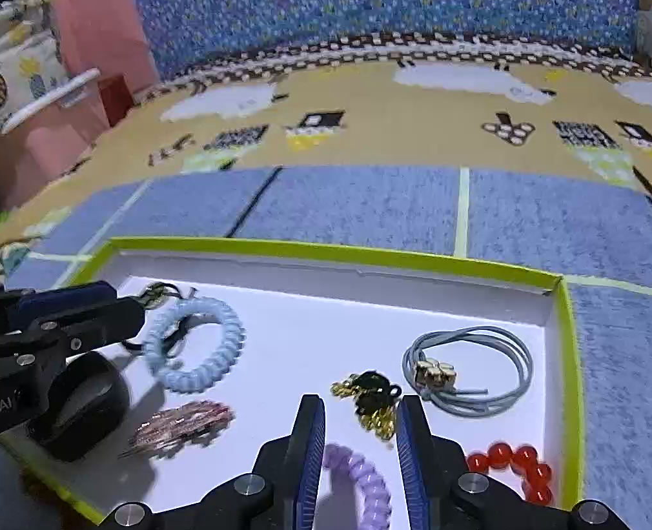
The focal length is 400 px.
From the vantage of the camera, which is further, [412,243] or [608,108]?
[608,108]

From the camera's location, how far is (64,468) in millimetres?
152

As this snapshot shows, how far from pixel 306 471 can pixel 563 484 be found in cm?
8.5

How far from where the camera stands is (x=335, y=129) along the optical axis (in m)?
0.583

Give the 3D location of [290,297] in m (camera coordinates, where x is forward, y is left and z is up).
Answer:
(0.216, 0.020, -0.017)

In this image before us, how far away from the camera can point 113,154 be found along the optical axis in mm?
731

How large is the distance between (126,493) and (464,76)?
35.19 inches

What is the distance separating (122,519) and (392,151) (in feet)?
1.627

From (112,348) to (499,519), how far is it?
0.223m

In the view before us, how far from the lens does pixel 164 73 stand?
1.298 m

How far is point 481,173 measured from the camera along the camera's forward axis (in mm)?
282

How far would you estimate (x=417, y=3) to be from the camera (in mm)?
1013

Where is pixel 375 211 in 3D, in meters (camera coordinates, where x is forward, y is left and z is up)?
(0.264, -0.033, 0.036)

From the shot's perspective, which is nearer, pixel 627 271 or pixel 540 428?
pixel 540 428

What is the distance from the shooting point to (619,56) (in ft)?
2.906

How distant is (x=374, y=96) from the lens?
697mm

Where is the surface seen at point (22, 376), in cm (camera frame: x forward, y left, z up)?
(9.7, 9.9, -3.2)

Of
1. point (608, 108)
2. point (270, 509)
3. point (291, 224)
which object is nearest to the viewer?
point (270, 509)

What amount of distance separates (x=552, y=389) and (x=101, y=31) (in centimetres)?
172.5

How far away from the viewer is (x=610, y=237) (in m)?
0.209

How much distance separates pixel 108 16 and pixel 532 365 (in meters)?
1.686

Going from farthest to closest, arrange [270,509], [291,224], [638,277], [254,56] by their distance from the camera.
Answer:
[254,56], [291,224], [638,277], [270,509]

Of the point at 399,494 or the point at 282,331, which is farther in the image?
the point at 282,331
